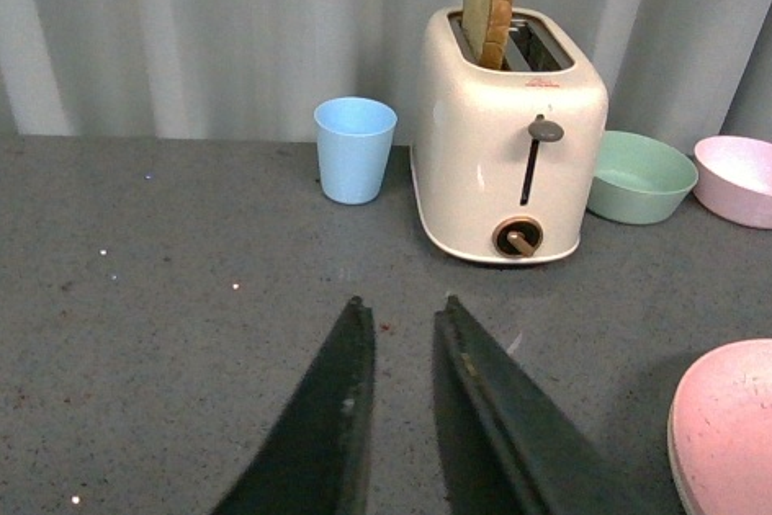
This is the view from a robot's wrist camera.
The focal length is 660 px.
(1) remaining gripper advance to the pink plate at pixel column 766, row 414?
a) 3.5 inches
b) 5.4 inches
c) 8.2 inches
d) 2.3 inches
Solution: c) 8.2 inches
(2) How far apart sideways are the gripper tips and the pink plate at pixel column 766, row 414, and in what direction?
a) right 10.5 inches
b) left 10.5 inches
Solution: a) right 10.5 inches
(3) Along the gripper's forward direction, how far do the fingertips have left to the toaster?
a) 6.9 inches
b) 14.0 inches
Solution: b) 14.0 inches
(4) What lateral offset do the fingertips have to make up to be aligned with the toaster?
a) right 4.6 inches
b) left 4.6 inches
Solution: a) right 4.6 inches
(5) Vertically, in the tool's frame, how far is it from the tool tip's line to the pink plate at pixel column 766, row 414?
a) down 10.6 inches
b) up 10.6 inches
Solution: a) down 10.6 inches
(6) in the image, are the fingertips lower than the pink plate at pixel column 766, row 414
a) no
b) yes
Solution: a) no
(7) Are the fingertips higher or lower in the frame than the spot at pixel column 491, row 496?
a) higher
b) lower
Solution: a) higher
